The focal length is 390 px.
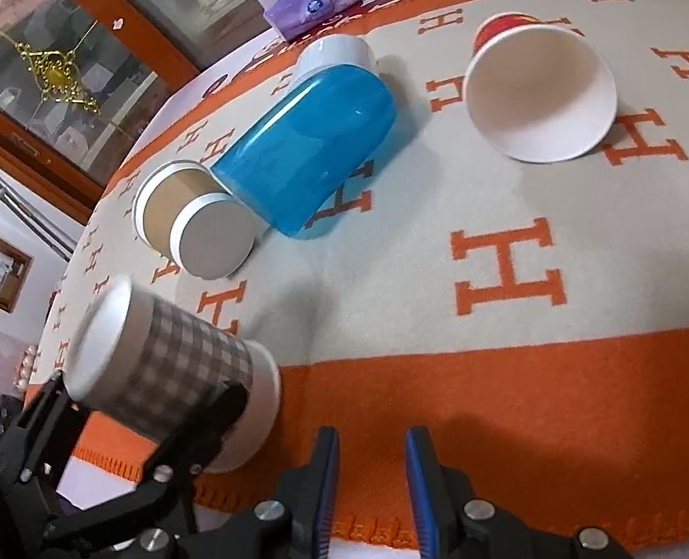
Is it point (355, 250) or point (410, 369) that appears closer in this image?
point (410, 369)

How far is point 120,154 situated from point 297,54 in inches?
51.85

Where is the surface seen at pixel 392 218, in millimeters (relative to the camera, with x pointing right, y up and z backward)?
(24, 32, -198)

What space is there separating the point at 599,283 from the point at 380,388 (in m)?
0.10

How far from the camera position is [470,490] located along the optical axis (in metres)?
0.08

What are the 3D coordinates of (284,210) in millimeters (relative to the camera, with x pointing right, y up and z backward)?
(-32, 38, -204)

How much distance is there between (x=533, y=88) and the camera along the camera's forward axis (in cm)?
15.4

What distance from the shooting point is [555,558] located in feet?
0.18

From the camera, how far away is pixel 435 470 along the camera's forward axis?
0.09 meters

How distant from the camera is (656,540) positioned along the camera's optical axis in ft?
0.22

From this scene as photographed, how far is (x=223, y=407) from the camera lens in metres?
0.14

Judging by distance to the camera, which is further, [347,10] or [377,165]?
[347,10]

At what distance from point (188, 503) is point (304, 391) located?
0.250 feet

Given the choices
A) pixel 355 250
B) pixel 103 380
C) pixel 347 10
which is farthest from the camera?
pixel 347 10

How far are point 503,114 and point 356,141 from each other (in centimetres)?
8.2

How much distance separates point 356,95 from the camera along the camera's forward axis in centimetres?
19.9

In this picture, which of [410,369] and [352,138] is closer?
[410,369]

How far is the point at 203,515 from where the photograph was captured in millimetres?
164

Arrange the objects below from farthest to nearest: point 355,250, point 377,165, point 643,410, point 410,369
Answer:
1. point 377,165
2. point 355,250
3. point 410,369
4. point 643,410

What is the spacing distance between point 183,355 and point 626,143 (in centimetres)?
22.7

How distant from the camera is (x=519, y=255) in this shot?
150mm

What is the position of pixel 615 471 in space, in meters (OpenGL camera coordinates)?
(0.089, -0.060, -0.090)

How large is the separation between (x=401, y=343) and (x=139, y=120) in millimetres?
1684
